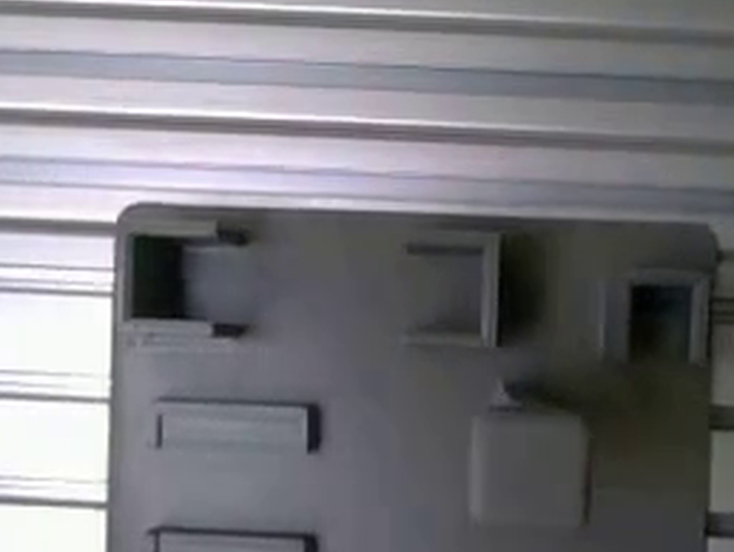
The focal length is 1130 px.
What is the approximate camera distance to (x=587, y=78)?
412mm

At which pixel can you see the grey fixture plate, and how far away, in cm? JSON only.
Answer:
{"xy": [342, 459], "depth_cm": 40.8}

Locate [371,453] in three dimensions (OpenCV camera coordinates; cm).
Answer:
(0.2, 6.5, 40.7)

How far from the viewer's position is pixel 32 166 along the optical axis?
435 mm

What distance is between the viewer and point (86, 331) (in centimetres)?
42.9

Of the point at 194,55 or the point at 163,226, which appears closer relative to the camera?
the point at 163,226

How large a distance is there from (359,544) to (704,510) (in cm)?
12.6

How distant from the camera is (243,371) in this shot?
0.41 m

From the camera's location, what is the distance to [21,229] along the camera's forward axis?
43.4 centimetres

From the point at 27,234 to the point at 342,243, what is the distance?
0.12 m

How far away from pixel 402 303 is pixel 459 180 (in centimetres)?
5.0

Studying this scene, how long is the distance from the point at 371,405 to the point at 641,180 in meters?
0.13

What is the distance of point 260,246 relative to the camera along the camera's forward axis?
16.42 inches

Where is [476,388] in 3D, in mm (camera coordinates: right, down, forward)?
(40, 41, 404)

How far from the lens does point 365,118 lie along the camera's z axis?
42.1 centimetres

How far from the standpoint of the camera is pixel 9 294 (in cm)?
43.3

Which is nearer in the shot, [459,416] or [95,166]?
[459,416]
